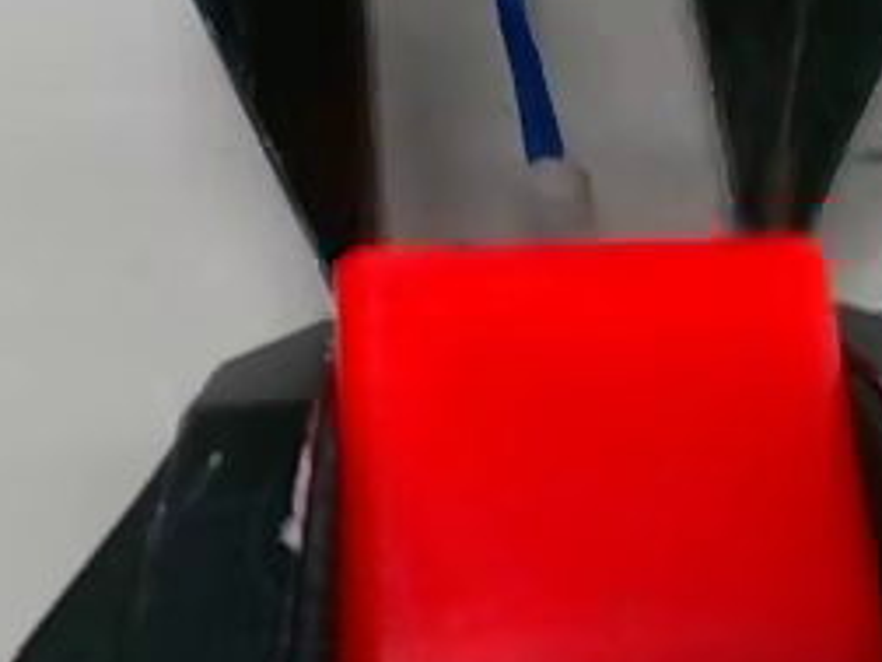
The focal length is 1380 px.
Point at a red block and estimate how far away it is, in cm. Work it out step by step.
Pixel: (607, 548)
Endpoints: (341, 549), (866, 532)
Span in the image = sqrt((866 - 341)^2 + (549 - 532)^2) = 525 px
Actual span ≈ 2.7 cm
Distance = focal length * actual span / span in the image = 1380 * 2.7 / 525 = 7.1 cm
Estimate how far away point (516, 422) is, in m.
0.076
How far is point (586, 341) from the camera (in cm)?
7.8
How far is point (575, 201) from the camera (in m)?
0.104
